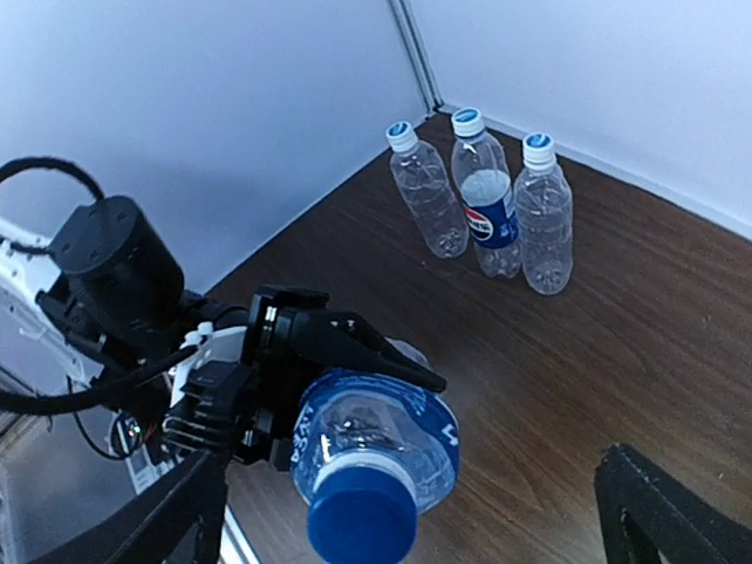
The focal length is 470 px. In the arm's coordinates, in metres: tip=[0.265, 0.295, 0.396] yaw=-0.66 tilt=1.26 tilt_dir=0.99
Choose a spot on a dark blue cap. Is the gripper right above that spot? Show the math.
Dark blue cap: at (362, 509)
Spot straight below the gripper: below the image
Error right in the image ≈ -0.019 m
Error up in the image ≈ -0.001 m
Image right, in the arm's axes = (cos(yaw), sin(yaw)) = (cos(-0.66), sin(-0.66)) = (0.790, -0.613)
Image up, in the arm's axes = (-sin(yaw), cos(yaw)) = (0.613, 0.790)
Move = error right * image right + error up * image up = -0.019 * (0.790, -0.613) + (-0.001) * (0.613, 0.790) = (-0.016, 0.011) m
Goal = tip + move = (0.265, 0.295) + (-0.016, 0.011) = (0.249, 0.306) m
Length of the move = sqrt((-0.016)^2 + 0.011^2) = 0.019 m
Lined up (within 0.02 m)? 0.019 < 0.02, so yes
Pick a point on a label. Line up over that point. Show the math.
Label: at (494, 224)
Spot straight below the gripper: below the image
Error right in the image ≈ 0.031 m
Error up in the image ≈ 0.358 m
Image right, in the arm's axes = (cos(yaw), sin(yaw)) = (cos(-0.66), sin(-0.66)) = (0.790, -0.613)
Image up, in the arm's axes = (-sin(yaw), cos(yaw)) = (0.613, 0.790)
Move = error right * image right + error up * image up = 0.031 * (0.790, -0.613) + 0.358 * (0.613, 0.790) = (0.244, 0.264) m
Goal = tip + move = (0.265, 0.295) + (0.244, 0.264) = (0.509, 0.559) m
Length of the move = sqrt(0.244^2 + 0.264^2) = 0.359 m
Lined up already (within 0.02 m)? 0.359 >= 0.02, so no
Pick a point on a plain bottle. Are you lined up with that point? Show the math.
Plain bottle: at (542, 192)
Spot straight below the gripper: below the image
Error right in the image ≈ 0.084 m
Error up in the image ≈ 0.324 m
Image right, in the arm's axes = (cos(yaw), sin(yaw)) = (cos(-0.66), sin(-0.66)) = (0.790, -0.613)
Image up, in the arm's axes = (-sin(yaw), cos(yaw)) = (0.613, 0.790)
Move = error right * image right + error up * image up = 0.084 * (0.790, -0.613) + 0.324 * (0.613, 0.790) = (0.265, 0.204) m
Goal = tip + move = (0.265, 0.295) + (0.265, 0.204) = (0.530, 0.499) m
Length of the move = sqrt(0.265^2 + 0.204^2) = 0.334 m
Lined up (within 0.02 m)? 0.334 >= 0.02, so no
